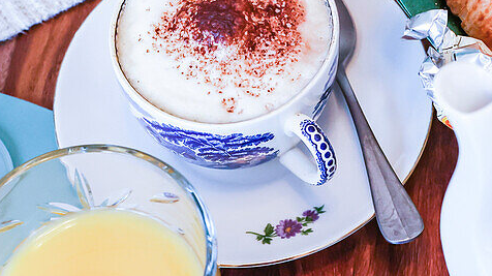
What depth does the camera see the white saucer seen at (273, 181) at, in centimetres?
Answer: 54.4
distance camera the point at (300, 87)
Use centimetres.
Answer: 51.8
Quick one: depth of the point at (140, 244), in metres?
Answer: 0.478
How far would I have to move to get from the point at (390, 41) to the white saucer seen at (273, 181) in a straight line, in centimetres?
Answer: 8.3
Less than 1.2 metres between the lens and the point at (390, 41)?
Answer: Yes.
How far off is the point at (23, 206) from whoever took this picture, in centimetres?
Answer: 47.5
